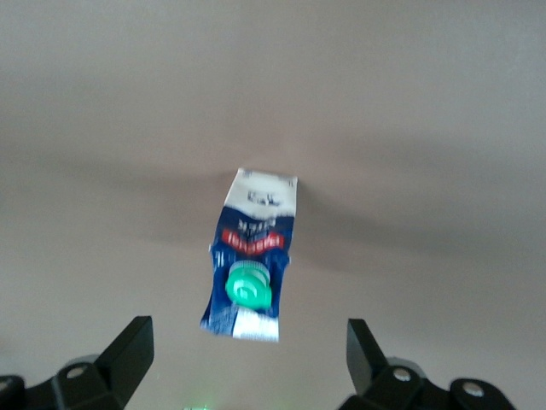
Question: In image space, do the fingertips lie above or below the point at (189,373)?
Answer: The fingertips appear above the point at (189,373) in the photo.

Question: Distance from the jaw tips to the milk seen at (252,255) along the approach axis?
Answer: Around 8.9 cm forward.

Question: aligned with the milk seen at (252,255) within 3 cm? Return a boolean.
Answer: true

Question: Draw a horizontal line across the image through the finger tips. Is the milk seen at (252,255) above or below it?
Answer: In the image, the milk seen at (252,255) is above the finger tips.

